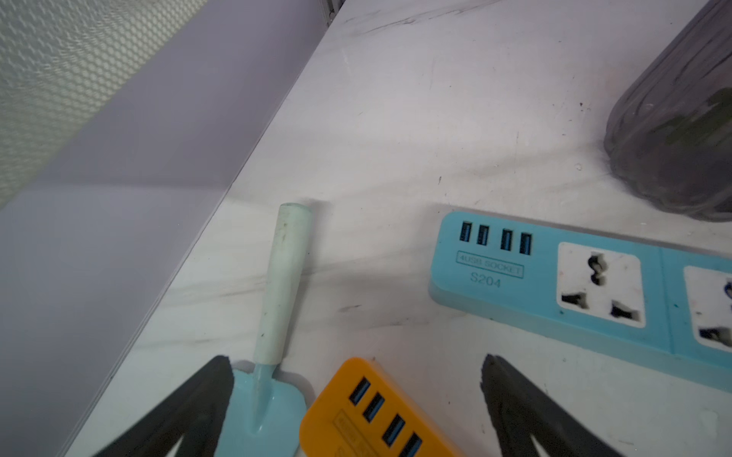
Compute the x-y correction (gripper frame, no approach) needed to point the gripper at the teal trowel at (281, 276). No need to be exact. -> left: 5 centimetres and down: 2 centimetres
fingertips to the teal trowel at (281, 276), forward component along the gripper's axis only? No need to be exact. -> 8 centimetres
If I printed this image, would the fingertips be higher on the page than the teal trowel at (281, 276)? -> no
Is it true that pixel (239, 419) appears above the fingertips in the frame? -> no
